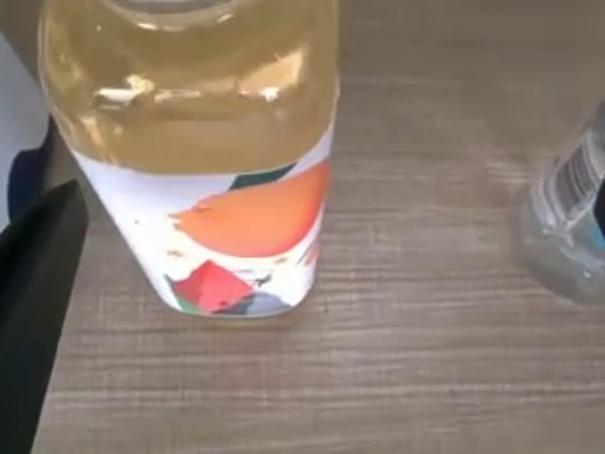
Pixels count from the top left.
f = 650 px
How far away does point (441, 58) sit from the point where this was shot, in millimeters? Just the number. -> 296
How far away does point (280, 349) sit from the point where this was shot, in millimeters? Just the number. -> 247
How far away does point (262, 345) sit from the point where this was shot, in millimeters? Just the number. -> 247
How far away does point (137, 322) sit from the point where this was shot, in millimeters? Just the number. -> 249
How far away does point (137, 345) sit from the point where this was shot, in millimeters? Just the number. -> 245
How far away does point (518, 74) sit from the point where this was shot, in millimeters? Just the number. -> 295
